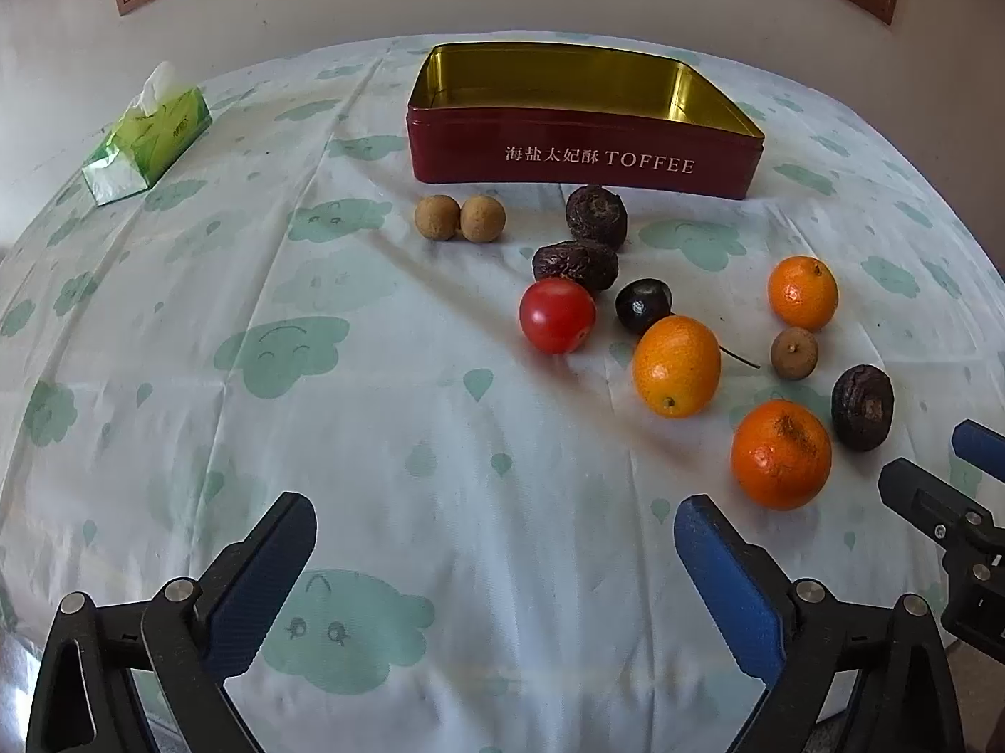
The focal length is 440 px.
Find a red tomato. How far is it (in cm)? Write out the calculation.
Pixel: (557, 310)
Endpoints: (557, 277), (557, 354)
Apparent size = 354 - 277 = 77 px
Actual size ≈ 3.0 cm
Distance from the camera = focal length · actual size / apparent size = 440 · 3.0 / 77 = 17.1 cm
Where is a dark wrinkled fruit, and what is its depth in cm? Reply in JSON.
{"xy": [862, 393], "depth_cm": 14.4}
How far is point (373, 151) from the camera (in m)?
0.28
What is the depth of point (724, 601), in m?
0.08
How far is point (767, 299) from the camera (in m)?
0.20
